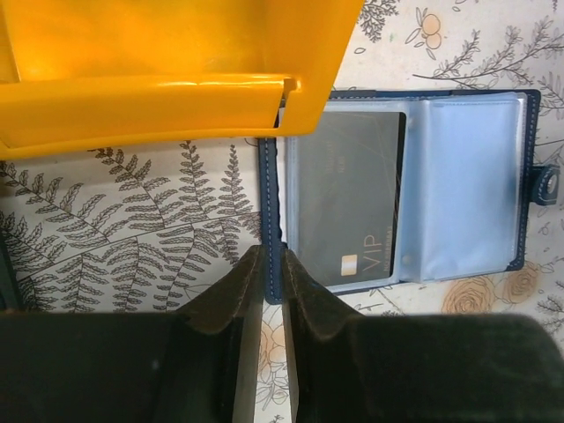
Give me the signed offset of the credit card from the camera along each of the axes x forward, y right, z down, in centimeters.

16.2, 3.5, -2.5

